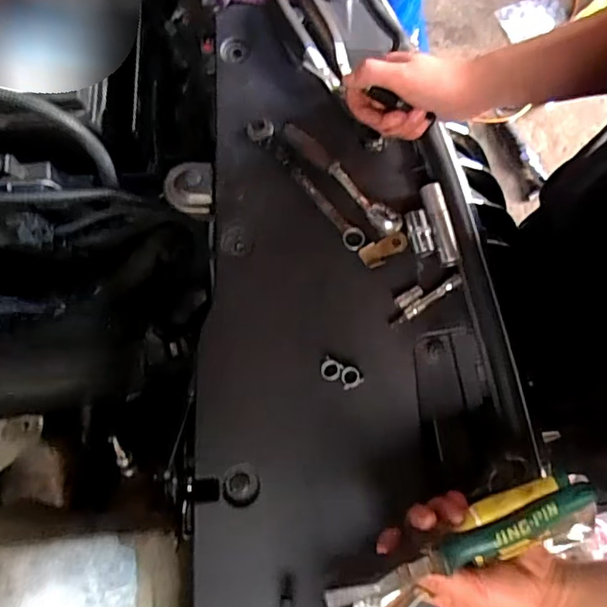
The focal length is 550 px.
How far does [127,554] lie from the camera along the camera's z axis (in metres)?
0.568

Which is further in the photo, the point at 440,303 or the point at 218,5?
the point at 218,5

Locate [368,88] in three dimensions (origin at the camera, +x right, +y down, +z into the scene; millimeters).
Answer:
(56, -185, 456)

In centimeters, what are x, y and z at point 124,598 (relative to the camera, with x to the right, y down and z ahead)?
(-16.3, 27.3, 55.8)

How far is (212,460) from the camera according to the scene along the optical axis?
1.600ft

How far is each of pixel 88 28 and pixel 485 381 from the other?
0.505 m

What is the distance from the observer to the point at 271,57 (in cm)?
55.6

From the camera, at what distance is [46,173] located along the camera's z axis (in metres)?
0.594

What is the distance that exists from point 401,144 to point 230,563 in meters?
0.395

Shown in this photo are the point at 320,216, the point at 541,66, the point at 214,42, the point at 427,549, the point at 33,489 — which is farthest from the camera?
the point at 33,489

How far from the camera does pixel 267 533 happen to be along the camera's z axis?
481mm

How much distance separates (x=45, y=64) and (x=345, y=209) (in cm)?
34.2

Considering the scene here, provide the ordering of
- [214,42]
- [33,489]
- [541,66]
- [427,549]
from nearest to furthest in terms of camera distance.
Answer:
[427,549] → [541,66] → [214,42] → [33,489]

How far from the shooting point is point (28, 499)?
64.9 centimetres

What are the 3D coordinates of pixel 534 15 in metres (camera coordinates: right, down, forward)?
(0.661, -0.822, 1.455)

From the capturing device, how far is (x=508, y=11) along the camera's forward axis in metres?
1.460

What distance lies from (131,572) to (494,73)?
1.853 ft

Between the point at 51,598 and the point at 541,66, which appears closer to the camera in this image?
the point at 541,66

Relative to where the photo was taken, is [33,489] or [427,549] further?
[33,489]

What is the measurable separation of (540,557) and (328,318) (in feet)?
0.807

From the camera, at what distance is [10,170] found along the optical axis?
0.579 m

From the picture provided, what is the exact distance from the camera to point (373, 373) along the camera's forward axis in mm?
475

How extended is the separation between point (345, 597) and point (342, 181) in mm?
329
